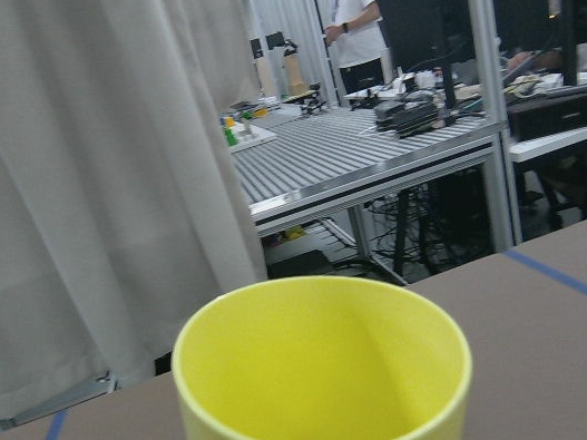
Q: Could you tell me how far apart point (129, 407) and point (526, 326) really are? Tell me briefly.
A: It's about 0.302 m.
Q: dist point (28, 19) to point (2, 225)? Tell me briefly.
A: Around 0.372 m, point to point.
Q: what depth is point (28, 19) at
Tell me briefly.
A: Approximately 0.855 m.
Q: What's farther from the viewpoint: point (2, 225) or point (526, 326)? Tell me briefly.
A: Point (2, 225) is the farther one.
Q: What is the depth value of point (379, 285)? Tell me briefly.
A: The camera is 0.151 m from point (379, 285).
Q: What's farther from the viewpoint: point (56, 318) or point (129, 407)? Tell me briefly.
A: Looks like point (56, 318).
